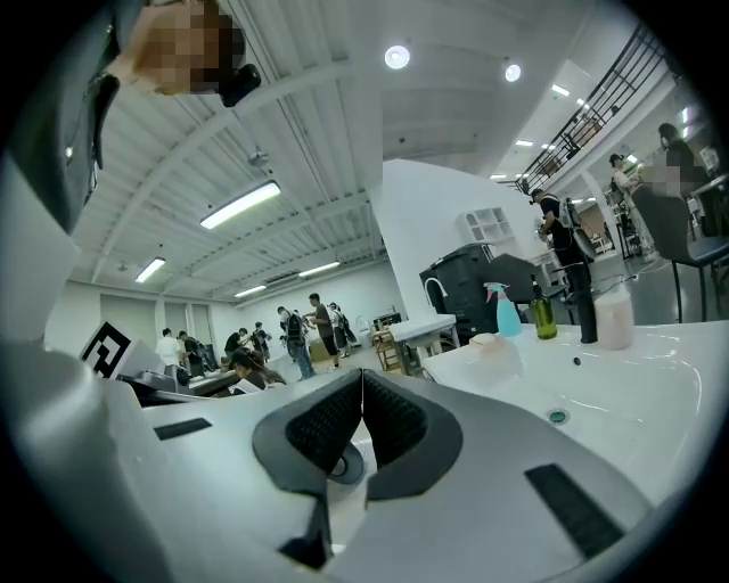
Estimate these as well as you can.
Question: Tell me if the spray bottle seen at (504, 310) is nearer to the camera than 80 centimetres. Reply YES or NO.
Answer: YES

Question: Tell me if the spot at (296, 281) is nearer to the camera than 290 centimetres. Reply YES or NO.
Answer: NO

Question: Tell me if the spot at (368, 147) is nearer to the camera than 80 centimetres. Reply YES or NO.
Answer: NO

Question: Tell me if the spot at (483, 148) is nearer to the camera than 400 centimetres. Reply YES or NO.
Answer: NO

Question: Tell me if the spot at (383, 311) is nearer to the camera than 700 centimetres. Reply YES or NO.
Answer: YES

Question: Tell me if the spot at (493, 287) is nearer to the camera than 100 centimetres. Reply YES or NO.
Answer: YES

